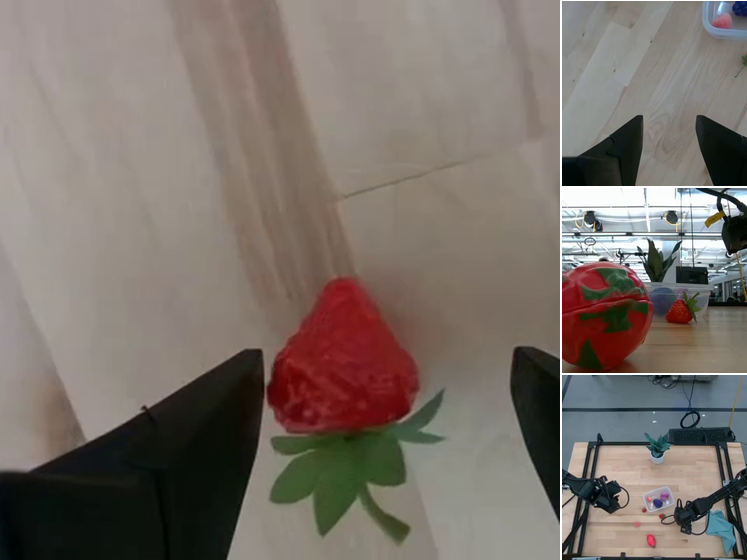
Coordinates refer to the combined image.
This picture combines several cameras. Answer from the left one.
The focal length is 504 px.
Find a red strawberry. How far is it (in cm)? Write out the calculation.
Location: (343, 377)
Edge pixels: (274, 411), (391, 332)
Span in pixels = √((391 − 274)² + (411 − 332)²) = 141 px
True span ≈ 3.0 cm
Distance from the camera = focal length × true span / span in pixels = 504 × 3.0 / 141 = 10.7 cm
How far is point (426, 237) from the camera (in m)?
0.11
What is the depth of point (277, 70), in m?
0.11
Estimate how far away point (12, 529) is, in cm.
3.6
